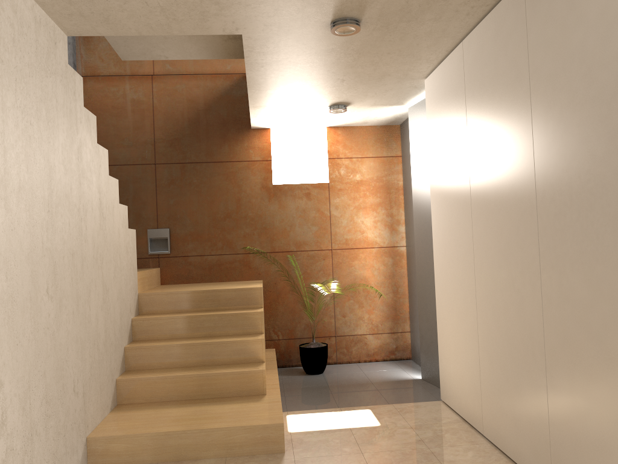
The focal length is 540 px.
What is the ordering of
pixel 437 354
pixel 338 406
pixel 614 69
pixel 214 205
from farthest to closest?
pixel 214 205, pixel 437 354, pixel 338 406, pixel 614 69

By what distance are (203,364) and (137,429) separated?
0.91m

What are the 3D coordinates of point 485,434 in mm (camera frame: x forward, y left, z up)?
(3285, -1084, -1243)

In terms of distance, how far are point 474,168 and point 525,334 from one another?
3.51ft

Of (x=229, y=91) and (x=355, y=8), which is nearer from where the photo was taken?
(x=355, y=8)

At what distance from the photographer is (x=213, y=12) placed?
9.39 ft

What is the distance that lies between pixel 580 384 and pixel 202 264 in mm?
4018

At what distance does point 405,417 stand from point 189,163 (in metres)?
3.34

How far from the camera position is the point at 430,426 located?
355 cm

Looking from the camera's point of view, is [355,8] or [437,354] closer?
[355,8]

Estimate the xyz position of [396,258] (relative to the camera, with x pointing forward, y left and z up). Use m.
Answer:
(5.75, -0.94, -0.29)

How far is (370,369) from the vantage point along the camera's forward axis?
5.37 metres

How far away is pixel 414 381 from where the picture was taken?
15.8ft

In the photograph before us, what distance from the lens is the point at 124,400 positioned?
3.77m

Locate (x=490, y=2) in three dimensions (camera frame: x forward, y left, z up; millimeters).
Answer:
(2889, -979, 1236)

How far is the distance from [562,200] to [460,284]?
1.35m

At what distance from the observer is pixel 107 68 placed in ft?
18.5

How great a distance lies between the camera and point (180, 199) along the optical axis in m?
5.57

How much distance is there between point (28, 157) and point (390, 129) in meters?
4.03

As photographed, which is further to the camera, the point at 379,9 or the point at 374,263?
the point at 374,263

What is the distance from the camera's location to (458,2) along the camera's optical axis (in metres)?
2.87

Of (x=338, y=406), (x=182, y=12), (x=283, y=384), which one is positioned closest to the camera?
(x=182, y=12)

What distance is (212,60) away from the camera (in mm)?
5745
